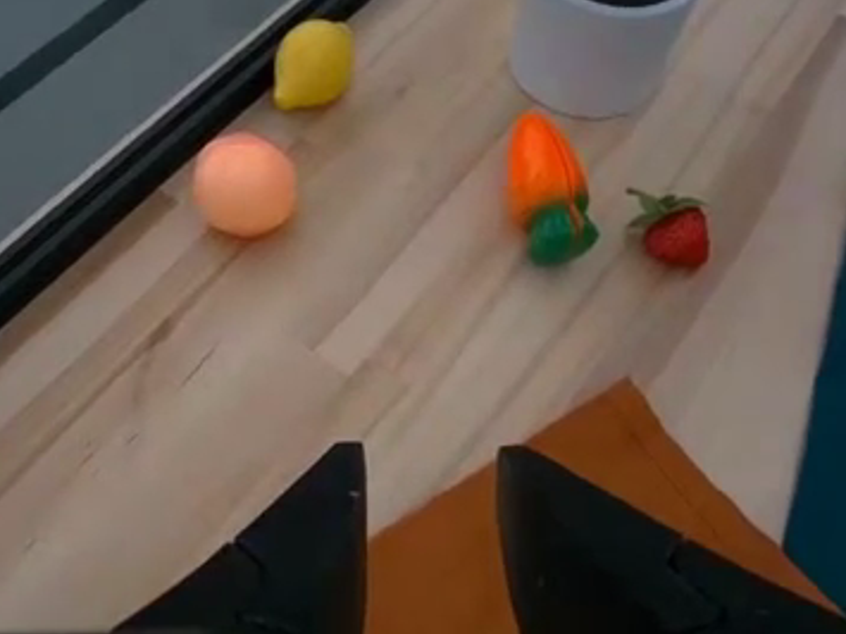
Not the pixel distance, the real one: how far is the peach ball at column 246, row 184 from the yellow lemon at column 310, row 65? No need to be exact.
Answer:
Approx. 10 cm
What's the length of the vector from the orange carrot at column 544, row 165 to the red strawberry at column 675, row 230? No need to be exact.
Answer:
Approx. 7 cm
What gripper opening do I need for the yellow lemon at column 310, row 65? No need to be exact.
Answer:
Approx. 4 cm
